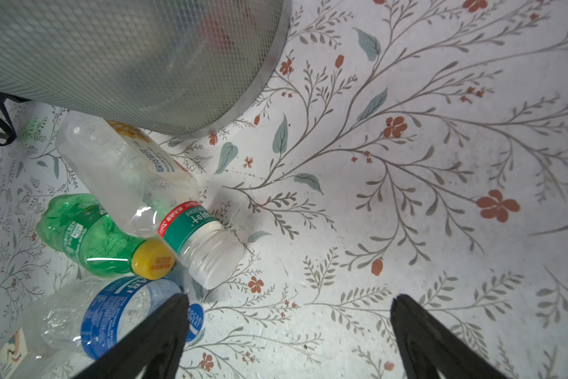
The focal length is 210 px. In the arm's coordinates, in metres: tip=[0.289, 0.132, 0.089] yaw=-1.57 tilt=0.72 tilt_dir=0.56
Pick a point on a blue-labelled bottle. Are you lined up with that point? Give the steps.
Blue-labelled bottle: at (98, 313)
Going straight down, the gripper lands at: (331, 267)
Offset right in the image ≈ -0.172 m
Offset up in the image ≈ -0.036 m
Image right, in the arm's axes = (cos(yaw), sin(yaw)) = (cos(-1.57), sin(-1.57)) = (0.001, -1.000)
Image up, in the arm's axes = (-sin(yaw), cos(yaw)) = (1.000, 0.001)
Move = offset right · image right + offset up · image up = -0.172 · (0.001, -1.000) + (-0.036) · (1.000, 0.001) = (-0.036, 0.172) m
Goal = tip + move = (0.289, 0.132) + (-0.036, 0.172) = (0.253, 0.304) m
Distance to move = √((-0.036)² + 0.172²) = 0.176 m
Lined up (within 0.02 m)? 0.176 ≥ 0.02, so no
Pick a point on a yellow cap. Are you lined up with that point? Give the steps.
Yellow cap: at (153, 259)
Going straight down, the gripper lands at: (331, 267)
Offset right in the image ≈ -0.144 m
Offset up in the image ≈ 0.002 m
Image right, in the arm's axes = (cos(yaw), sin(yaw)) = (cos(-1.57), sin(-1.57)) = (0.001, -1.000)
Image up, in the arm's axes = (-sin(yaw), cos(yaw)) = (1.000, 0.001)
Move = offset right · image right + offset up · image up = -0.144 · (0.001, -1.000) + 0.002 · (1.000, 0.001) = (0.002, 0.144) m
Goal = tip + move = (0.289, 0.132) + (0.002, 0.144) = (0.291, 0.276) m
Distance to move = √(0.002² + 0.144²) = 0.144 m
Lined up (within 0.02 m)? 0.144 ≥ 0.02, so no
